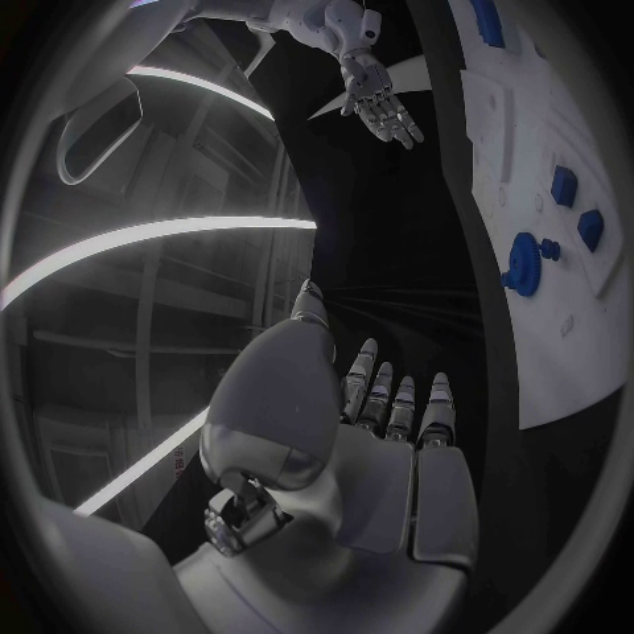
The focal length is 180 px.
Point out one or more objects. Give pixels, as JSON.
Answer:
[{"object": "board", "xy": [569, 358]}]

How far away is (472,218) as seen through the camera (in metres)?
0.269
